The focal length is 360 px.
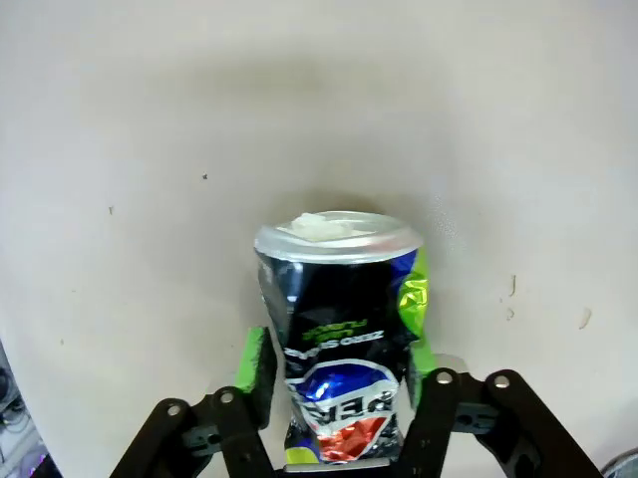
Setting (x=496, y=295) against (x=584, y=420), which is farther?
(x=584, y=420)

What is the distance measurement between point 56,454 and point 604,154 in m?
0.435

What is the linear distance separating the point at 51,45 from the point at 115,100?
0.062m

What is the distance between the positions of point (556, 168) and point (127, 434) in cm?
29.0

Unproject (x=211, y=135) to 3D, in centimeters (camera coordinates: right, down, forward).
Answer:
(-4.6, -4.6, 14.2)

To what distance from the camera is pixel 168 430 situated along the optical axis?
0.083m

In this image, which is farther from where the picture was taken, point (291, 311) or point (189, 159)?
point (189, 159)

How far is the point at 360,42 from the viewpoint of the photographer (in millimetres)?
130

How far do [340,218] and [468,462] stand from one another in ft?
0.609

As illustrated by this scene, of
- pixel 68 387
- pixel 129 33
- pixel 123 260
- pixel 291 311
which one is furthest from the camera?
pixel 68 387

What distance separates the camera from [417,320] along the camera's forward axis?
0.384 feet

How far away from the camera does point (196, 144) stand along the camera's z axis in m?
0.143

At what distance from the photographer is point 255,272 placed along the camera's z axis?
0.515ft

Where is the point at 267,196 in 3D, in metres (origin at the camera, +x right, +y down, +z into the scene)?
(-0.022, -0.020, 0.148)

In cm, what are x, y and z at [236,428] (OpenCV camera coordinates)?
(-2.2, 4.8, 8.3)

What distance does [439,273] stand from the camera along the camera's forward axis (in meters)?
0.154

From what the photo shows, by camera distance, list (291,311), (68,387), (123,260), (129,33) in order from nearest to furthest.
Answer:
(291,311)
(129,33)
(123,260)
(68,387)

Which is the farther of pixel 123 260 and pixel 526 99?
pixel 123 260

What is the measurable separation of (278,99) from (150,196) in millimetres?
72

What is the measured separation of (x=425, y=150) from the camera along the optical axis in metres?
0.141

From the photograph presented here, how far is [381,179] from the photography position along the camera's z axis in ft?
0.474

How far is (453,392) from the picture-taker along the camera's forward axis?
3.63 inches

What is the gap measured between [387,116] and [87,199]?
14.5 centimetres
